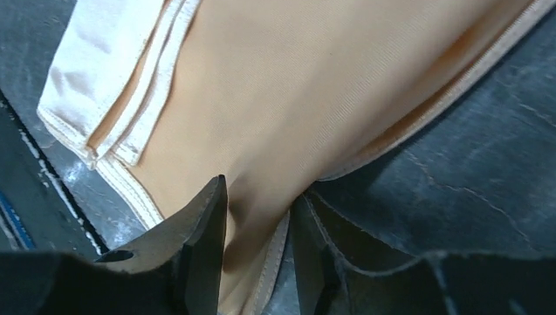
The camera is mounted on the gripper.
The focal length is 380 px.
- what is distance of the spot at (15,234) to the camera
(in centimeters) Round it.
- 27 centimeters
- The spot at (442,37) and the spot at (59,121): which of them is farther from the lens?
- The spot at (59,121)
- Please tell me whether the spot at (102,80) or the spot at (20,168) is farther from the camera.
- The spot at (20,168)
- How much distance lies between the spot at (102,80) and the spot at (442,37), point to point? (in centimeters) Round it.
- 16 centimeters
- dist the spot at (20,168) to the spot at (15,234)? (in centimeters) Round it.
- 5 centimeters
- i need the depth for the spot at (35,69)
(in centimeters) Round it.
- 25 centimeters
